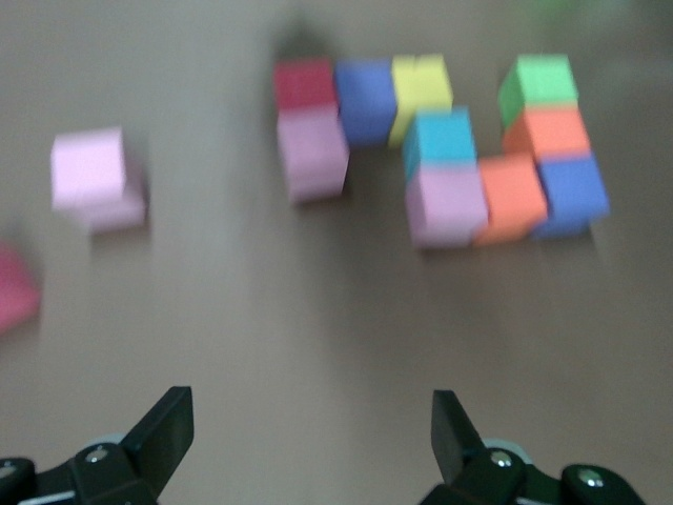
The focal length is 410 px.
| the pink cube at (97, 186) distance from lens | 36.6 cm. |
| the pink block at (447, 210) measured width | 8.6 cm. |
